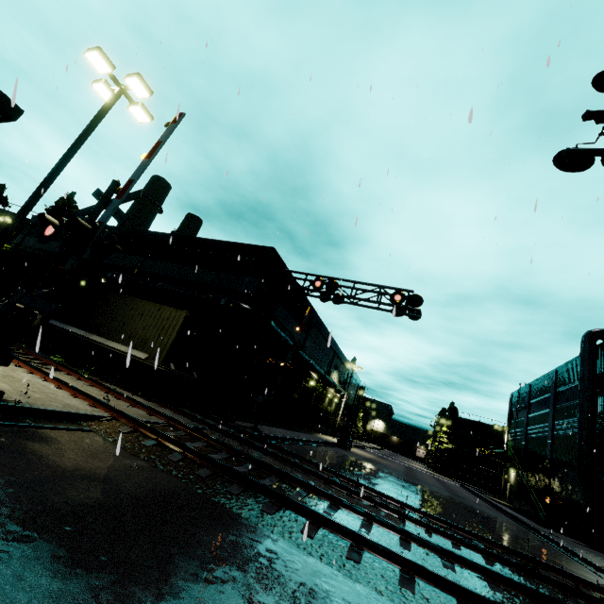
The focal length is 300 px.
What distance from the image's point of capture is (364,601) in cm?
404

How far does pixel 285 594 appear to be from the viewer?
3570mm

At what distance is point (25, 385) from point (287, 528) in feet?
24.2

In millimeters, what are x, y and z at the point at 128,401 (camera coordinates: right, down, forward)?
(-5954, 3423, 10383)

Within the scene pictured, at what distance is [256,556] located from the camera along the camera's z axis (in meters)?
4.16

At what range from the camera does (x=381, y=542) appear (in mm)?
6148

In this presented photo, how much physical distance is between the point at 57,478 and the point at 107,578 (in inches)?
86.9

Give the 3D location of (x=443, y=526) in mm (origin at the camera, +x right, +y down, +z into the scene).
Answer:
(4825, 7665, 10328)

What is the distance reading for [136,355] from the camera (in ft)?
45.2

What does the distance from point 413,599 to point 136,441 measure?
6.02 metres

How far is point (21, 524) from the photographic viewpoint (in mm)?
3100

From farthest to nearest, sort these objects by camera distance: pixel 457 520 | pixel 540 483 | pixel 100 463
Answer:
pixel 540 483, pixel 457 520, pixel 100 463

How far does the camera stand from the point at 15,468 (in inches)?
162

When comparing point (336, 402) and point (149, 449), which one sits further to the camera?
point (336, 402)

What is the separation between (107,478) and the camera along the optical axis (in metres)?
4.86

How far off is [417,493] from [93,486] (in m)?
18.7

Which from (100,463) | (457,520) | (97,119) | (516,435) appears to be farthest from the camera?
(516,435)

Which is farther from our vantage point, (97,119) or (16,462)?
(97,119)

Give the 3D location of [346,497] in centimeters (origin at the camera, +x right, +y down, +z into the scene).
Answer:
(136, 593, 914)

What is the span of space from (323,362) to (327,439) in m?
8.39

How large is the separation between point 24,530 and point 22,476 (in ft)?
4.39

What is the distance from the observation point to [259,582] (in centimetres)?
360

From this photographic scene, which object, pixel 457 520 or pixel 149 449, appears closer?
pixel 149 449
